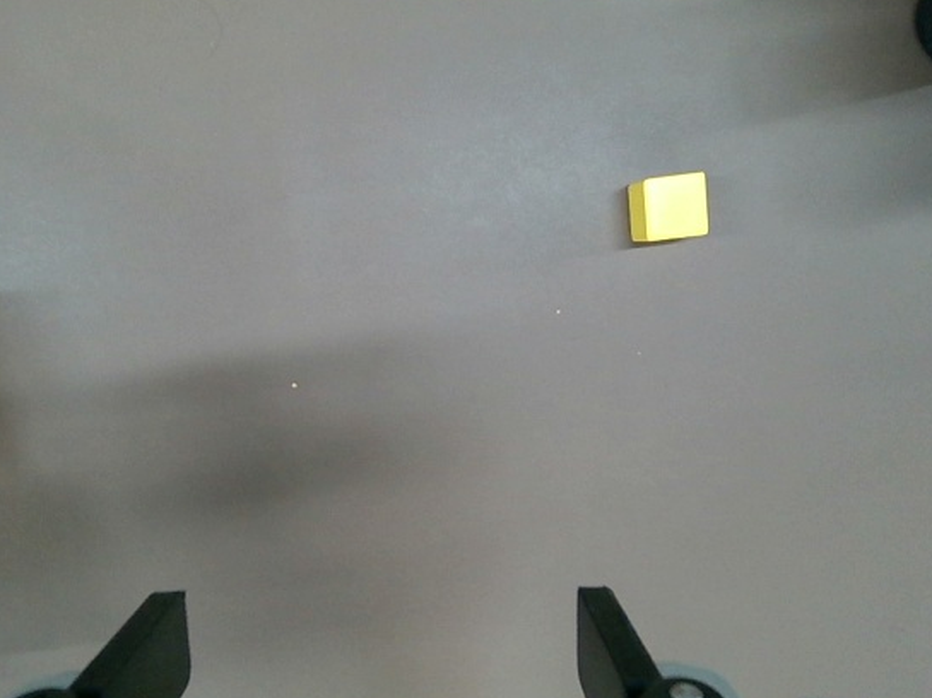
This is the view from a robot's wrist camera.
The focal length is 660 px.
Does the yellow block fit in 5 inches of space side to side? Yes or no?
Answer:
Yes
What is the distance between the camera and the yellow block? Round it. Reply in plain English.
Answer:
I'd say 21 inches.
